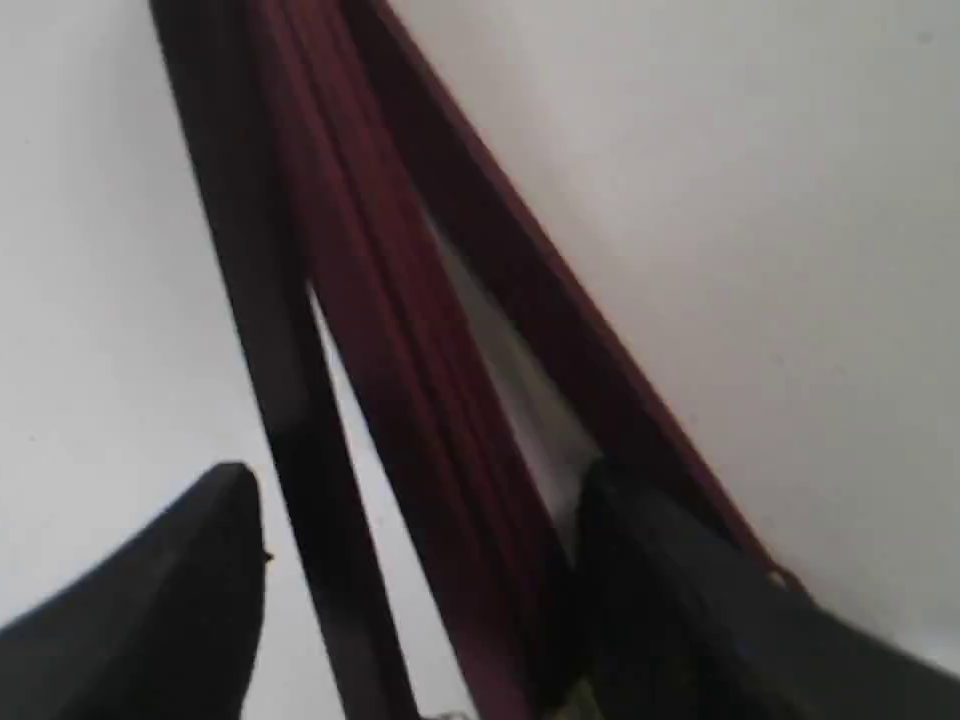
### The maroon ribs located at 389,330 closer than 0.6 inches to the fingertips?
[1] No
[2] Yes
1

